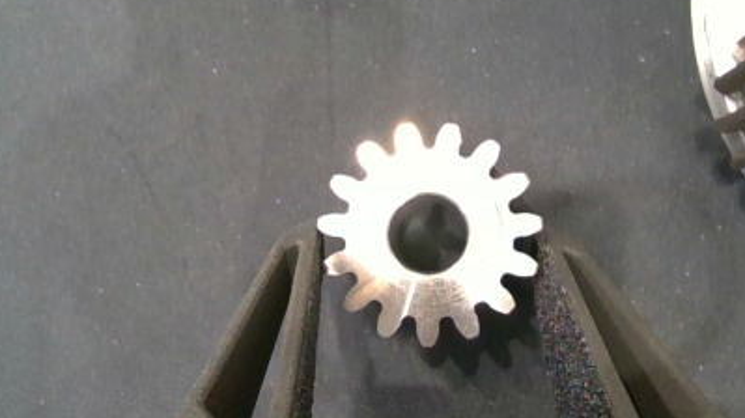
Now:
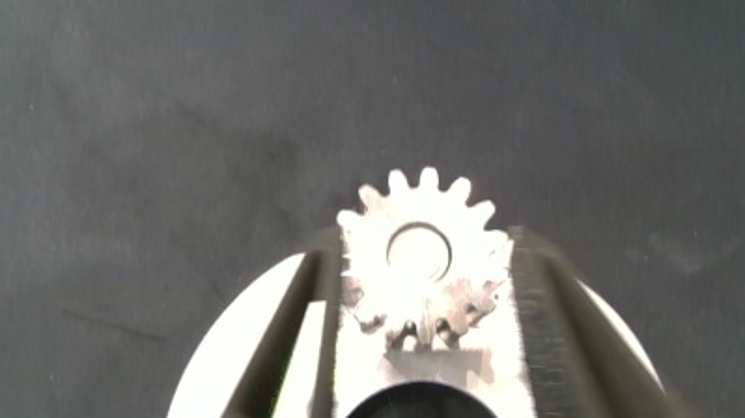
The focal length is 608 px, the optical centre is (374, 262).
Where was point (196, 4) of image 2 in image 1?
out of view
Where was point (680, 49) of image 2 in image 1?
out of view
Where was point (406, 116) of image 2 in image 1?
out of view
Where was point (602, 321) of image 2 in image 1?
on the gripper
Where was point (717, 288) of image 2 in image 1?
out of view
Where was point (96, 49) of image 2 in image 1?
out of view
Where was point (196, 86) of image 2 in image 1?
out of view
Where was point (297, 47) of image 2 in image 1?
out of view
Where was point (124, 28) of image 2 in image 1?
out of view
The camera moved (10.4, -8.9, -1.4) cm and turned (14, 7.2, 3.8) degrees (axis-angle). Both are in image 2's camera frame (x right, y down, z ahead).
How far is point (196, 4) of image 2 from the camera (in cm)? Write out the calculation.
Match in image 1: out of view, so can't triangulate
Depth ≈ 19.9 cm
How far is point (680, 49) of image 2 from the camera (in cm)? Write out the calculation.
Match in image 1: out of view, so can't triangulate
Depth ≈ 19.8 cm
